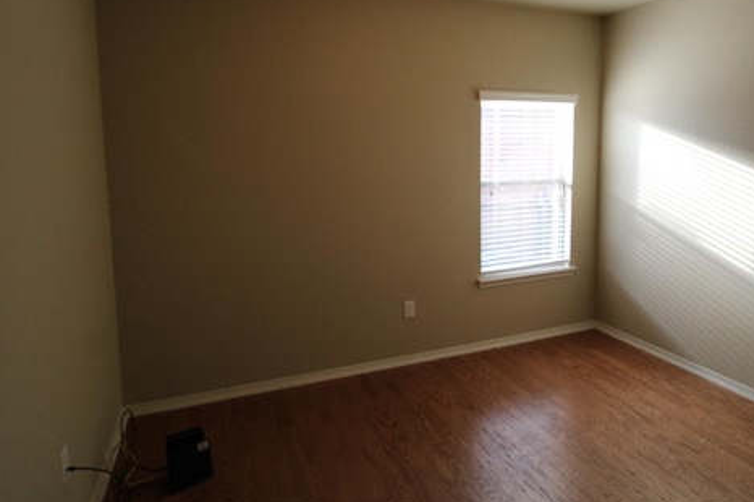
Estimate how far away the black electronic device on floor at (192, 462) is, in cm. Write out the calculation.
Endpoints: (188, 428), (188, 487)
Actual span ≈ 27.2 cm
Apparent span = 487 − 428 = 59 px
Focal length ≈ 450 px
Distance from the camera = focal length × actual span ÷ apparent span = 450 × 27.2 ÷ 59 = 207.5 cm
